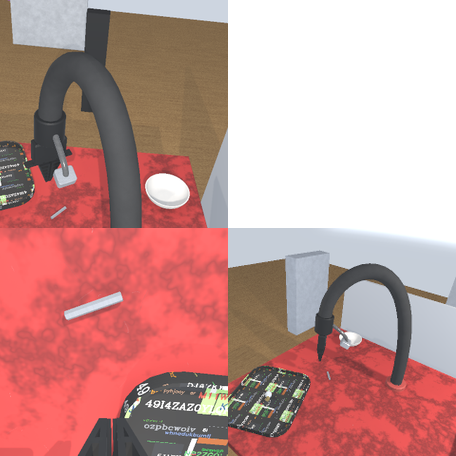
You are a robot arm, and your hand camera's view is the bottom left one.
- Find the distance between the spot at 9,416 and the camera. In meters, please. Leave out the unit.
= 0.237
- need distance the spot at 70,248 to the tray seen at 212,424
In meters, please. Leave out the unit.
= 0.232
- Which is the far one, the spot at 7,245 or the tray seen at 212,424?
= tray seen at 212,424
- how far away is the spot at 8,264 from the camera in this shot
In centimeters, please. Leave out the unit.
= 17.0
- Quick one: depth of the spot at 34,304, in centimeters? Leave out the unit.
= 18.4
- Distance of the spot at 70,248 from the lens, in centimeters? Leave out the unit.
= 16.7
